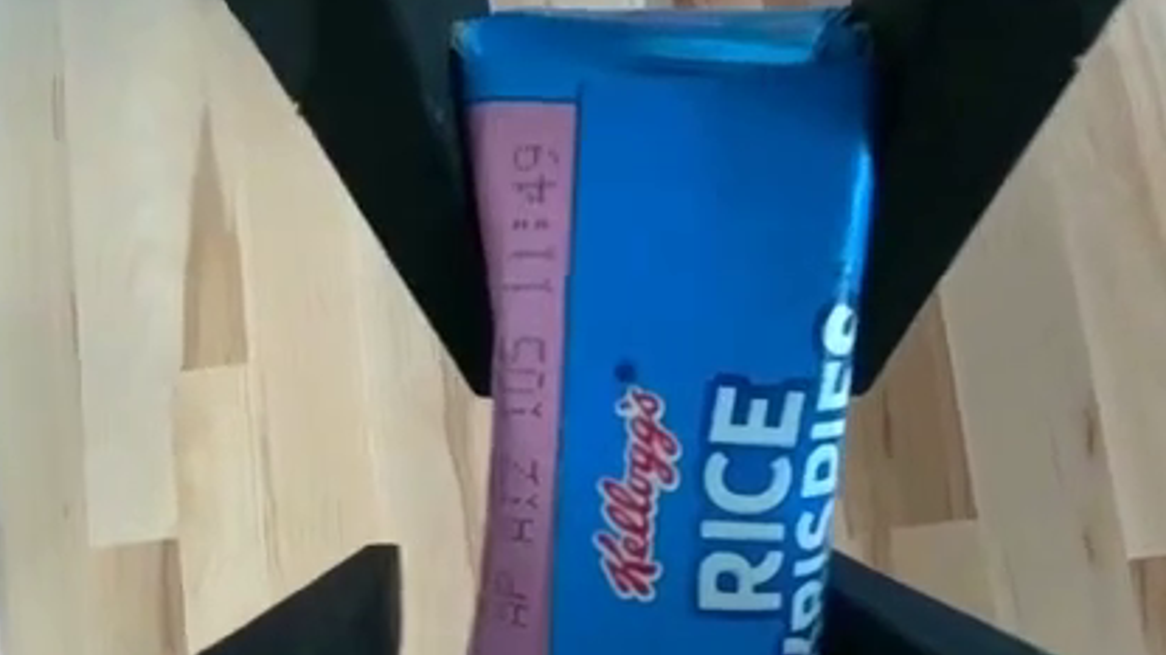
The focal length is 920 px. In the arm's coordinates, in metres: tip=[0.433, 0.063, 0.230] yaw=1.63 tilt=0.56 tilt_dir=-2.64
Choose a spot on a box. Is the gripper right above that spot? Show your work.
Box: at (653, 423)
Going straight down, the gripper lands at: (604, 579)
Offset right in the picture ≈ 0.010 m
Offset up in the picture ≈ 0.013 m
Picture right, in the arm's axes = (cos(yaw), sin(yaw)) = (cos(1.63), sin(1.63)) = (-0.059, 0.998)
Picture up, in the arm's axes = (-sin(yaw), cos(yaw)) = (-0.998, -0.059)
Move = offset right * picture right + offset up * picture up = 0.010 * (-0.059, 0.998) + 0.013 * (-0.998, -0.059) = (-0.014, 0.009) m
Target = tip + move = (0.433, 0.063) + (-0.014, 0.009) = (0.419, 0.072) m
Distance to move = sqrt((-0.014)^2 + 0.009^2) = 0.017 m
Lined up (within 0.02 m)? 0.017 < 0.02, so yes
